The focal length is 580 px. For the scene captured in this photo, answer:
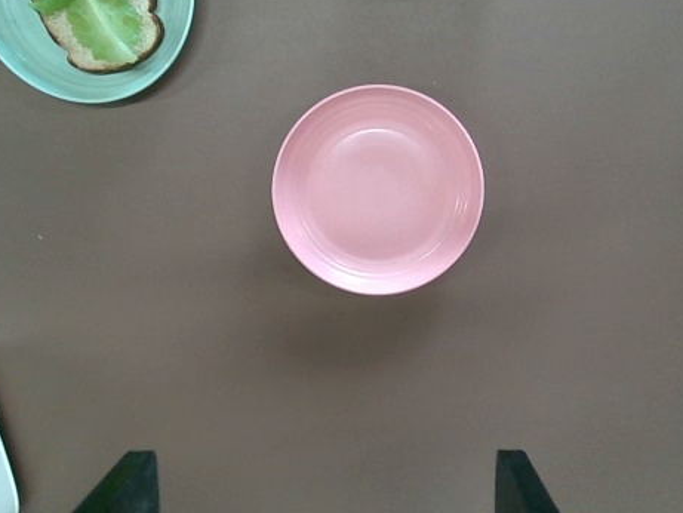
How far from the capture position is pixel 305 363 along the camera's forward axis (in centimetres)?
60.5

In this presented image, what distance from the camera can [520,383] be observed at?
0.60 m

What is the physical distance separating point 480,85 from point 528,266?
18.4 cm

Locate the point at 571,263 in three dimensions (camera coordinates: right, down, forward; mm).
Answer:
(231, 7, 567)

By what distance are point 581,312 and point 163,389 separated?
44.4cm

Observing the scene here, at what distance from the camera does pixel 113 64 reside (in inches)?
20.15

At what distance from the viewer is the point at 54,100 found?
551 millimetres

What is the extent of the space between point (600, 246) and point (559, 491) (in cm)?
27.8

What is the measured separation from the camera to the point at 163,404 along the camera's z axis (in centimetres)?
62.2

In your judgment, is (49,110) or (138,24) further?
(49,110)

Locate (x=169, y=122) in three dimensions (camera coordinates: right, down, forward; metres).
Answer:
(-0.163, -0.128, 0.551)

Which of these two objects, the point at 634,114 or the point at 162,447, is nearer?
the point at 634,114

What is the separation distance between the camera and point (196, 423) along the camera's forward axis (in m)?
0.62

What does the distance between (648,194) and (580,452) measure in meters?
0.28

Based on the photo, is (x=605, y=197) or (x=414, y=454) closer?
(x=605, y=197)

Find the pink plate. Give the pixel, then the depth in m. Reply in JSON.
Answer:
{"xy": [378, 189], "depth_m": 0.556}

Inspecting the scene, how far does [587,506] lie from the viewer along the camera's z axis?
630 millimetres

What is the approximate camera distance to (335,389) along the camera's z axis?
24.00 inches
